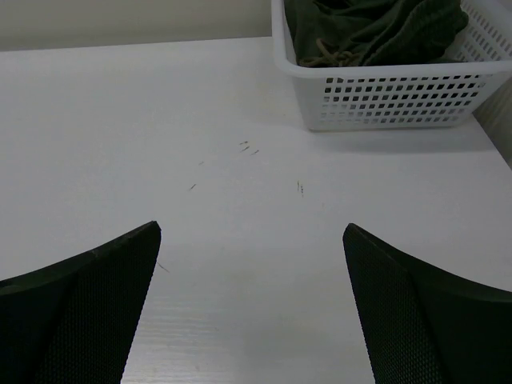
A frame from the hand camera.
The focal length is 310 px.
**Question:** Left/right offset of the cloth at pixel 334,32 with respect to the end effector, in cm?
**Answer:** Right 10.3 centimetres.

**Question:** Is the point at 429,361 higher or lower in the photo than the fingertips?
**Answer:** Lower.

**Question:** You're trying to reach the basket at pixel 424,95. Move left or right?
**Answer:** Right.

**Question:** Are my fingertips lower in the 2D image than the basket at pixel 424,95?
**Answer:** Yes.

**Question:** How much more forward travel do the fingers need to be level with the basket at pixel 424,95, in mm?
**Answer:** 207 millimetres.

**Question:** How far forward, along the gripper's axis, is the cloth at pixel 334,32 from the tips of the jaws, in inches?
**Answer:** 14.3 inches.

